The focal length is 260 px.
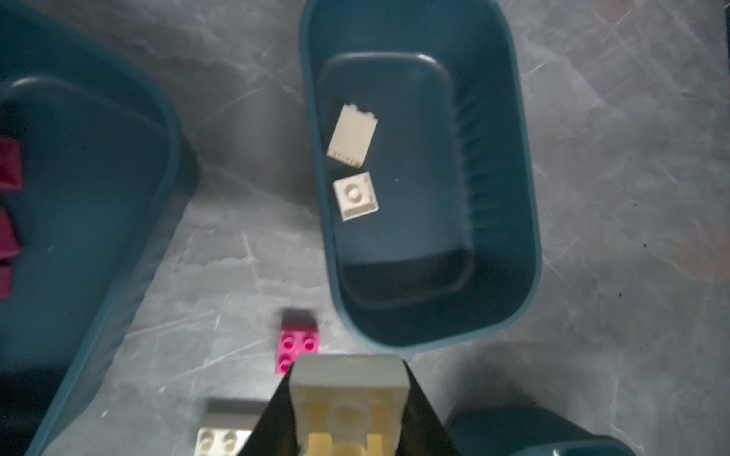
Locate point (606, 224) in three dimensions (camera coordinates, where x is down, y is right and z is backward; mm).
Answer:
(-6, 294, -294)

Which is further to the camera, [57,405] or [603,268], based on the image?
[603,268]

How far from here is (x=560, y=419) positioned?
233mm

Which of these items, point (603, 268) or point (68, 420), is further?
point (603, 268)

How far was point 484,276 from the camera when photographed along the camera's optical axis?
0.754 feet

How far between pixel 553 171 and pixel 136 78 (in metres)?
0.371

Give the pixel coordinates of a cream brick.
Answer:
(347,394)

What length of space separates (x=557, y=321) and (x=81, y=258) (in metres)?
0.435

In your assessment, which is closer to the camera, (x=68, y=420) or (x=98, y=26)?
(x=68, y=420)

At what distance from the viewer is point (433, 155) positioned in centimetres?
24.7

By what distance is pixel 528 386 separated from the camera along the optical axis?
264 millimetres

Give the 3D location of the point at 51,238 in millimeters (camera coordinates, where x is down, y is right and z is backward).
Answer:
(5, -214, -181)

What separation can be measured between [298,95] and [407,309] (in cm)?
20.1

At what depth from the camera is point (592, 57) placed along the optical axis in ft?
0.984

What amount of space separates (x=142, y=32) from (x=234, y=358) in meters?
0.255

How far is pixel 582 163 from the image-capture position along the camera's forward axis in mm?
290

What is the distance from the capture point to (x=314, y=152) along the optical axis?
161mm

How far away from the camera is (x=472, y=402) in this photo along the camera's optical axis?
9.83 inches
